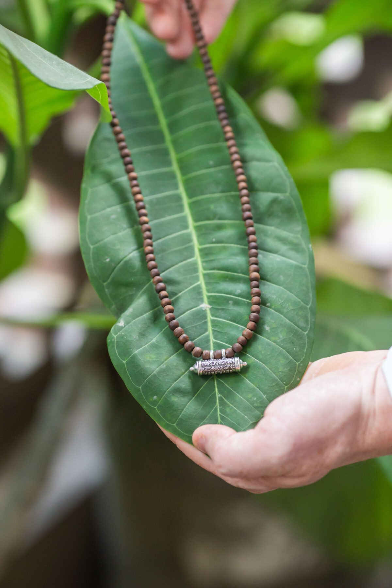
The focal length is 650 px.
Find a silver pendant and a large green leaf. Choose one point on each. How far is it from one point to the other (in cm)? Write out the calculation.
Silver pendant: pixel (217, 365), depth ≈ 41.5 cm
Large green leaf: pixel (192, 244), depth ≈ 45.5 cm
Gap across the image ≈ 8.1 cm
Depth gap = 45.5 - 41.5 = 4.0 cm
Straight-line distance = √(gap across the image² + depth gap²) = √(8.1² + 4.0²) = 9.0 cm
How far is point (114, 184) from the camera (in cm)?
46.8
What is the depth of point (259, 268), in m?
0.450
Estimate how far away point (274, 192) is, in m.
0.465
